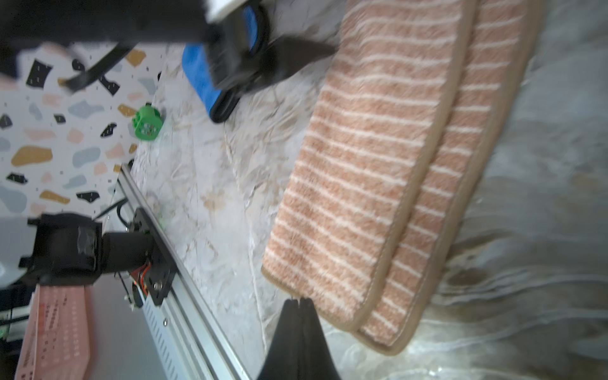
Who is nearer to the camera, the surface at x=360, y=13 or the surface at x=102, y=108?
surface at x=360, y=13

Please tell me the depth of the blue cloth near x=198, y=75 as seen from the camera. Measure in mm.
323

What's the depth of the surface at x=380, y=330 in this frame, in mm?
151

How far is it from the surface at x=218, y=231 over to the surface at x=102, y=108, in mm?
484

